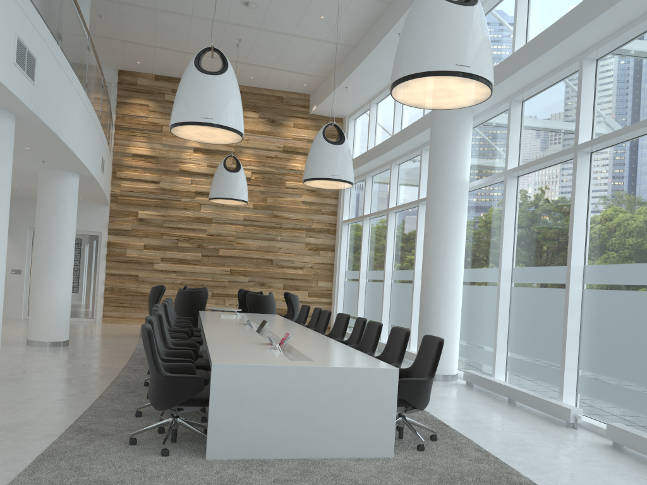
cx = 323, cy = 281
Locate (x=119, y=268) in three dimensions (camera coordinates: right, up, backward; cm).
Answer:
(-541, 35, -1483)

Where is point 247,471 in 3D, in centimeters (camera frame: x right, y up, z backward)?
(-55, -136, -401)

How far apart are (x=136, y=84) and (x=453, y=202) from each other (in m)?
10.1

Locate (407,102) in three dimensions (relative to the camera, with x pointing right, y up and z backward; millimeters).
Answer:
(769, 1629, -5106)

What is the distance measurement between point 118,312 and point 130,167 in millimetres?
3866

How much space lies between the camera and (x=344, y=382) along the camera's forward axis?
446 cm

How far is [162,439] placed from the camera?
4.67 m

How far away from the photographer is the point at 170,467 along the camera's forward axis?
401 cm

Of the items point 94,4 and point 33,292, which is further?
point 94,4

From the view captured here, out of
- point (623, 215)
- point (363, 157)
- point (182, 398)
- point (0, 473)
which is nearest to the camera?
point (0, 473)

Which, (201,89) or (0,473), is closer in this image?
(0,473)

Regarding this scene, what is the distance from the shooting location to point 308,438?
14.4 feet

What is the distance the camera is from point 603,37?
6160 millimetres

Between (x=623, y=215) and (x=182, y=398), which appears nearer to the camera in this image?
(x=182, y=398)

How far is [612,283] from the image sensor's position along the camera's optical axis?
19.9 feet

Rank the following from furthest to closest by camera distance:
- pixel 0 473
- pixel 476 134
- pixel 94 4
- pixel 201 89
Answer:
pixel 94 4 → pixel 476 134 → pixel 201 89 → pixel 0 473

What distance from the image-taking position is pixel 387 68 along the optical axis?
12156 mm

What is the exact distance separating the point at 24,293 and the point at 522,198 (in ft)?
41.0

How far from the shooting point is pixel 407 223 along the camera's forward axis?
12.1 m

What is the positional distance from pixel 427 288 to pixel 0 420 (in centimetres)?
602

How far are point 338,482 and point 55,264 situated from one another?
767cm

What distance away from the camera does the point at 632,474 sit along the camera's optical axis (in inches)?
179

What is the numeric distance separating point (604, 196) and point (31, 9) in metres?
6.56
